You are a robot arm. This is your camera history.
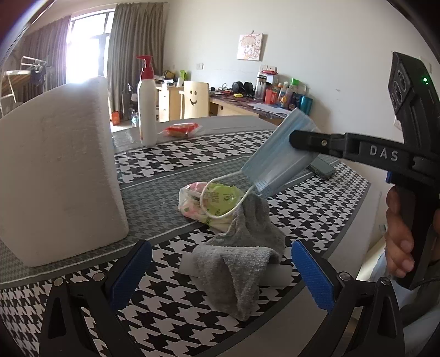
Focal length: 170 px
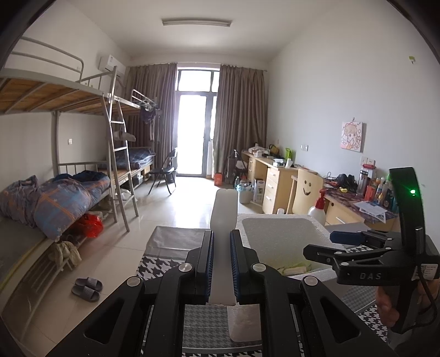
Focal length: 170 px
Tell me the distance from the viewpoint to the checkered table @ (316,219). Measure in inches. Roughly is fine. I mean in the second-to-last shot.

9 in

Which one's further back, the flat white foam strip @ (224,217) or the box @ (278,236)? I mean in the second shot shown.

the box

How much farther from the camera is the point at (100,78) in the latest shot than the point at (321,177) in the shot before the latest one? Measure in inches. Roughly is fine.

35 in

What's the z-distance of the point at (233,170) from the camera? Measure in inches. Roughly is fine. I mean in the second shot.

133 in

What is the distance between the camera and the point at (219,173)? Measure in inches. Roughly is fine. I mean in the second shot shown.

138 in

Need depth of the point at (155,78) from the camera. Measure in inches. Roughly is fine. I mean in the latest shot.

117 in

